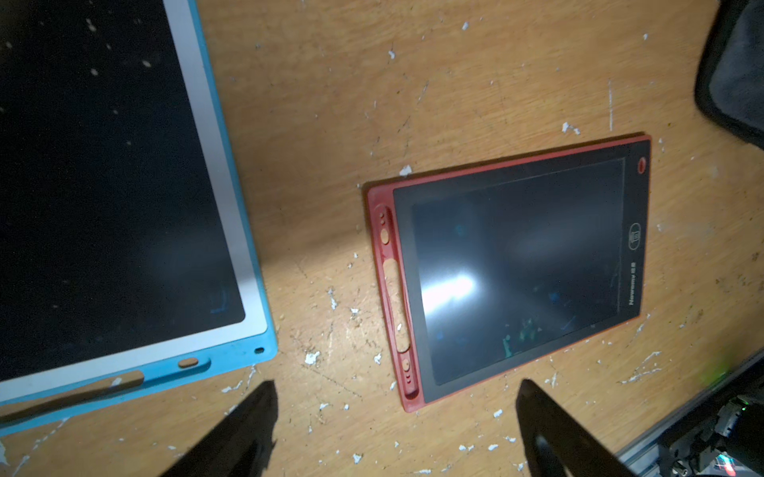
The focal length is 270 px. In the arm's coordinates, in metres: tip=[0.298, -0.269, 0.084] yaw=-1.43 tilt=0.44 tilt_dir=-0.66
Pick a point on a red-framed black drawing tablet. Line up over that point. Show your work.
Red-framed black drawing tablet: pixel (512, 269)
Going straight down, the gripper lands at: (352, 310)
Error right in the image ≈ 0.111 m
Error up in the image ≈ 0.015 m
Image right, in the arm's axes = (cos(yaw), sin(yaw)) = (cos(-1.43), sin(-1.43)) = (0.140, -0.990)
Image up, in the arm's axes = (-sin(yaw), cos(yaw)) = (0.990, 0.140)
Move = error right × image right + error up × image up = 0.111 × (0.140, -0.990) + 0.015 × (0.990, 0.140) = (0.030, -0.108) m
New position = tip + move = (0.298, -0.269) + (0.030, -0.108) = (0.328, -0.377) m
Length of the move = √(0.030² + (-0.108)²) = 0.112 m
Lined up to begin with (within 0.02 m)? 0.112 ≥ 0.02, so no
